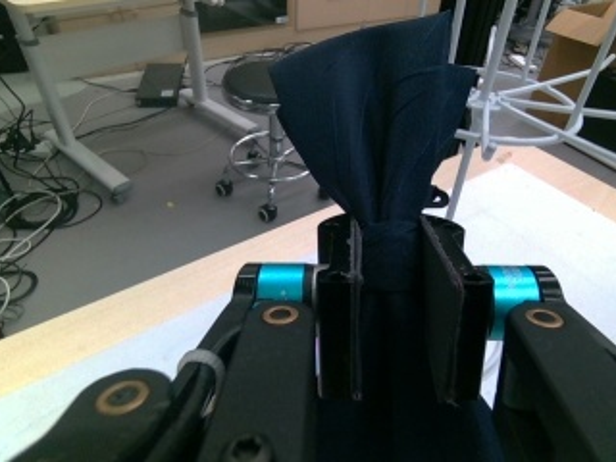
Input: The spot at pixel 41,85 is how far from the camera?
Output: Around 146.1 cm.
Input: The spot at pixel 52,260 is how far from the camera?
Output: Around 129.6 cm.
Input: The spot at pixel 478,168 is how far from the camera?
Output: Around 55.8 cm.
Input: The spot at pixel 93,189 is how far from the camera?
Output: Around 154.7 cm.
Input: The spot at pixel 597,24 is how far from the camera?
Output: Around 166.2 cm.
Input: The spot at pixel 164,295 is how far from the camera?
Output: Around 40.1 cm.
